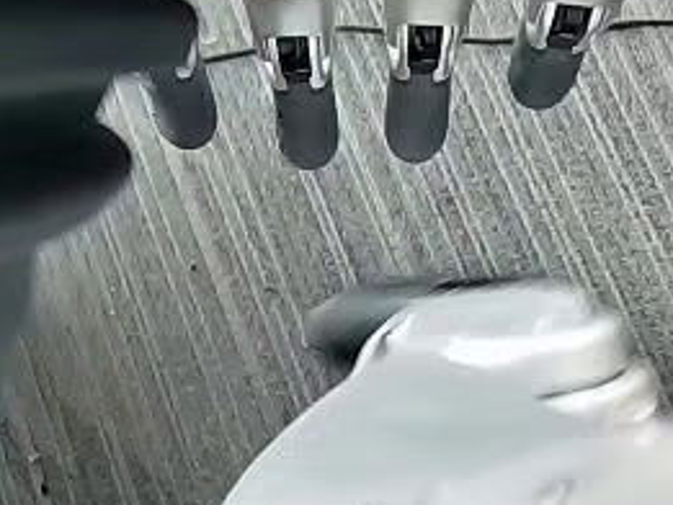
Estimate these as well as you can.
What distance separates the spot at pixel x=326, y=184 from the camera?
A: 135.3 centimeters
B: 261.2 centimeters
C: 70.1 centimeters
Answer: C
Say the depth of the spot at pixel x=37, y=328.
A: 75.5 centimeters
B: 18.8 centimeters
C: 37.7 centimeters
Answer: A
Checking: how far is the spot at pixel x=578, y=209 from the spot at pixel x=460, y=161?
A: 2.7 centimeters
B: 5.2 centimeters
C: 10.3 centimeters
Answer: C
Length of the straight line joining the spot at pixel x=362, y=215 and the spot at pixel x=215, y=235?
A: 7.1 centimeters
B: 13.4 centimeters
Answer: B
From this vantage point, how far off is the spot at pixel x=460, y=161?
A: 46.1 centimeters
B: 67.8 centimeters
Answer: B
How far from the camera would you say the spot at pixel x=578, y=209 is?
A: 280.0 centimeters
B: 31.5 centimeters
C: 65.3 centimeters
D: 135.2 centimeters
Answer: C
